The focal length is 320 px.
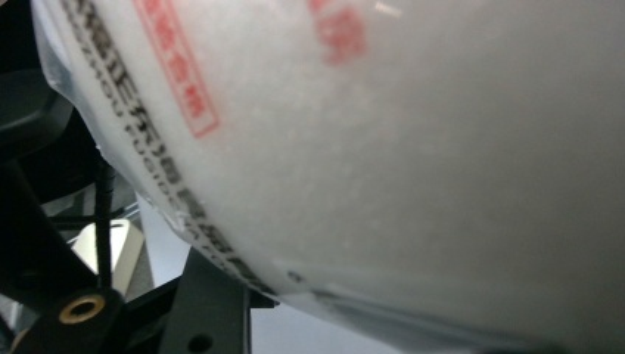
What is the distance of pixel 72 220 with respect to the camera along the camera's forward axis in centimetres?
111.4

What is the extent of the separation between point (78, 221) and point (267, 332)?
48.74 inches

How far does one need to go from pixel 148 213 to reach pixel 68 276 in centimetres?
13.4

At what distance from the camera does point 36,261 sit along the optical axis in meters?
0.265

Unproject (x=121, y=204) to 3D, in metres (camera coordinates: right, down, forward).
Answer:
(-0.717, 0.104, 1.201)

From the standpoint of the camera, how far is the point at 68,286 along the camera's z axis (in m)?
0.293

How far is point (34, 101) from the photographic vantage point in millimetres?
198

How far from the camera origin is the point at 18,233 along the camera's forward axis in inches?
9.58

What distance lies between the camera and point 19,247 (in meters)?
0.249

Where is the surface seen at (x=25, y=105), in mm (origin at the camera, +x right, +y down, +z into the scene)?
(-175, -43, 194)

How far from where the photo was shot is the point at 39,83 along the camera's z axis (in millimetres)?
214

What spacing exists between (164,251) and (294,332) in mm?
108

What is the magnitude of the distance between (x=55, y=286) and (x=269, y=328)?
243 mm

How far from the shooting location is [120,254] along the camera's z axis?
97.3cm

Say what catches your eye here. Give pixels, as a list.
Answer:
- white mass [413, 148]
